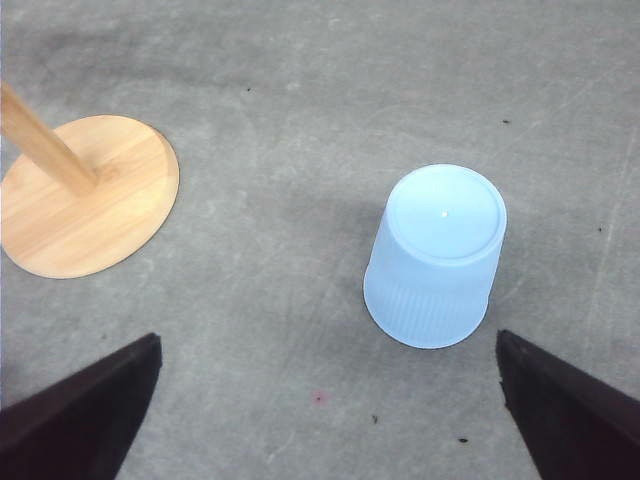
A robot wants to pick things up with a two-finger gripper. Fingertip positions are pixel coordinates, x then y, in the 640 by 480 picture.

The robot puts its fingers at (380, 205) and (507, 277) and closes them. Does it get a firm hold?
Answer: Yes

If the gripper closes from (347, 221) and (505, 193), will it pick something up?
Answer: Yes

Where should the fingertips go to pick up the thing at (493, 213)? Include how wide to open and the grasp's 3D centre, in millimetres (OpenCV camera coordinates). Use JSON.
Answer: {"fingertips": [[363, 231], [510, 277]], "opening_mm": 79, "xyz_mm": [56, 8, 240]}

